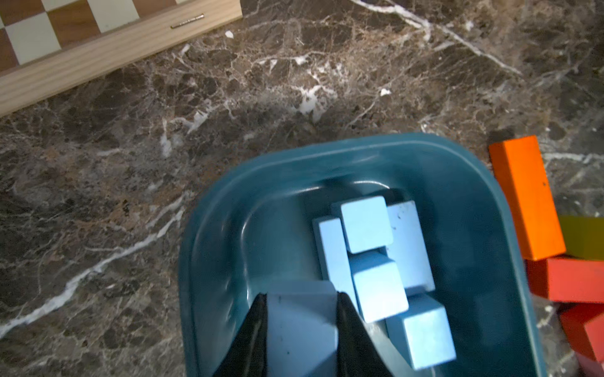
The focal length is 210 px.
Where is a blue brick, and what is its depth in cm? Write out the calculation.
Pixel: (363, 214)
Opposite edges: (344, 228), (388, 219)
Size in the image = √((388 − 344)² + (228 − 219)²) = 45 px
Physical size ≈ 3.0 cm
Distance = focal length × physical size / size in the image = 210 × 3.0 / 45 = 14.0 cm
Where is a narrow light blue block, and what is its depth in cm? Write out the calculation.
Pixel: (418, 329)
Opposite edges: (391, 339), (448, 324)
Size in the image = √((448 − 391)² + (339 − 324)²) = 59 px
Physical size ≈ 3.9 cm
Distance = focal length × physical size / size in the image = 210 × 3.9 / 59 = 13.9 cm
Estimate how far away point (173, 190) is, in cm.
16.0
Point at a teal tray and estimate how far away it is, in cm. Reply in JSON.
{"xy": [248, 238], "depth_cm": 15.6}
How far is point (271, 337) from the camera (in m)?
0.081
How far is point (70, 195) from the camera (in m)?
0.155
